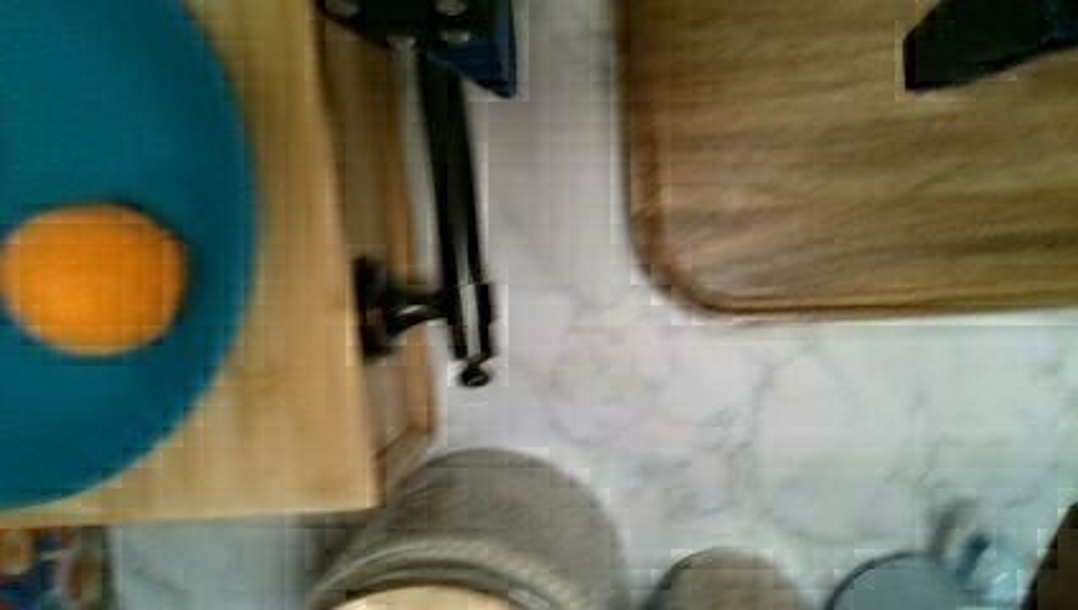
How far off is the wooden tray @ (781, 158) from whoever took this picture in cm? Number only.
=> 41.5
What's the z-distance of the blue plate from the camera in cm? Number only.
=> 31.4
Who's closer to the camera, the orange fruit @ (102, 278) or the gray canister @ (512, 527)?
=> orange fruit
